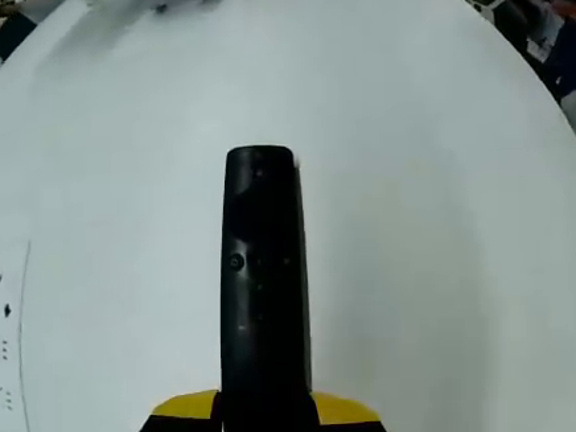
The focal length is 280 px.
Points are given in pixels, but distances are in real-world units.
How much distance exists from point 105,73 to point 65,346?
27.0cm

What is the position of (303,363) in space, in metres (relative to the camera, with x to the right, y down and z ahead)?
(0.007, 0.063, 0.108)

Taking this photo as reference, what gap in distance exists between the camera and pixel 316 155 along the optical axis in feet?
0.562

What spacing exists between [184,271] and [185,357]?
0.156 ft

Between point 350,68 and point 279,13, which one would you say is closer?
point 350,68

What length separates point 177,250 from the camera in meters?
0.150

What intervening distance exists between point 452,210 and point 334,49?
168mm

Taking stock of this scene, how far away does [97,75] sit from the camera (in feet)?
0.748

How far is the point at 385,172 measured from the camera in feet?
0.546

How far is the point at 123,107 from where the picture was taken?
20.0cm

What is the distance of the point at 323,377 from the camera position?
12.3 cm

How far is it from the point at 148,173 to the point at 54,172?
0.109 metres

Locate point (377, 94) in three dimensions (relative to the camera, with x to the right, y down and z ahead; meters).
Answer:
(0.069, -0.095, 0.194)

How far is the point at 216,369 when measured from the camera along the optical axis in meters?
0.125

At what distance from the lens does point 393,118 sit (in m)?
0.184

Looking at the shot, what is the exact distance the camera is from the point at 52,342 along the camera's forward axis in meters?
0.126

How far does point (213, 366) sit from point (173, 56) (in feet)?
0.870

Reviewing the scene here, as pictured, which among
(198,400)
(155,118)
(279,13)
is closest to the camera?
(198,400)

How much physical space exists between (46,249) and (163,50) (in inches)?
8.54

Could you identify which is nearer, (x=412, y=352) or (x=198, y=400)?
(x=198, y=400)

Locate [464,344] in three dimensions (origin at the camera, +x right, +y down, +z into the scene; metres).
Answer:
(0.104, 0.069, 0.125)

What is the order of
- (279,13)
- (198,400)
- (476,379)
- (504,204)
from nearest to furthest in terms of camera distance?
(198,400) → (476,379) → (504,204) → (279,13)
